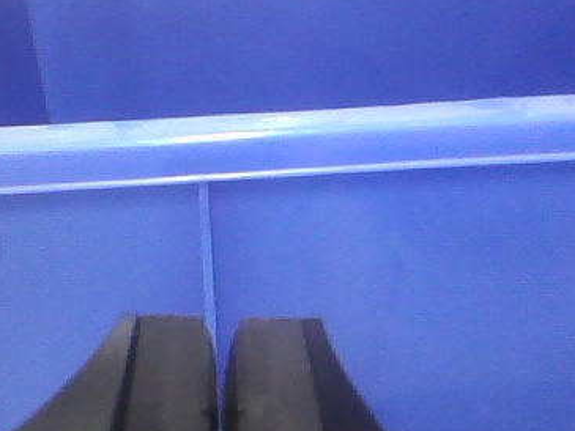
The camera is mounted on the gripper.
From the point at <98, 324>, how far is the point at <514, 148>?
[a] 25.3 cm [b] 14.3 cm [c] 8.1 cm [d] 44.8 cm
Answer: [b]
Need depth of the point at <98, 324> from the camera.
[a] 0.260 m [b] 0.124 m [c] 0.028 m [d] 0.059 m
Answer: [a]
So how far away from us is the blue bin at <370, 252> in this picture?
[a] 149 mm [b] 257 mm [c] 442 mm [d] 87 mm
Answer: [b]
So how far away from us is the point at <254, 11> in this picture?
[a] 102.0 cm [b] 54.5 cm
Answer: [b]
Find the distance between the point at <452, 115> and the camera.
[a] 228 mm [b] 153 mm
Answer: [a]
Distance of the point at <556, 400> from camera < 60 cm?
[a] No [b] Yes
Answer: [b]
